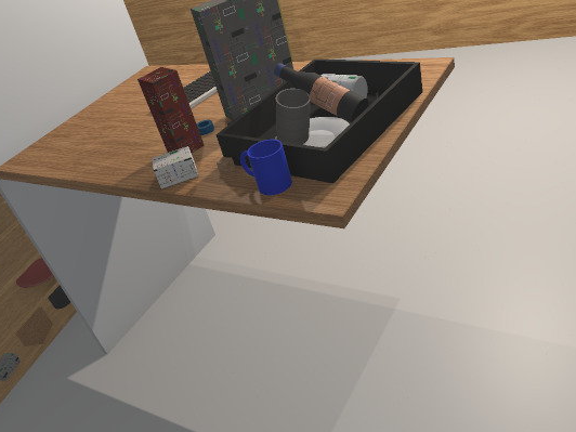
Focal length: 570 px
I need to know: is point (207,75) nearer the camera than the mug at (267,168) is? Return JSON.
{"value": false}
Find the distance between the box at (171,109) and the camera. Use m. Return JSON.
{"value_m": 1.32}
is point (533,292) closer than 4.1 m to the camera
Return JSON.
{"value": true}
Range to point (405,308)? Use m. Return JSON.
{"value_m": 1.90}
distance point (181,149) and the box at (171,109)
Use m. Return JSON.
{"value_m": 0.10}
I'm checking: point (236,129) further than 2 m from the camera? Return JSON.
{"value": false}
depth check: point (296,65) vs point (181,149), which is farther
Return JSON.
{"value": "point (296,65)"}
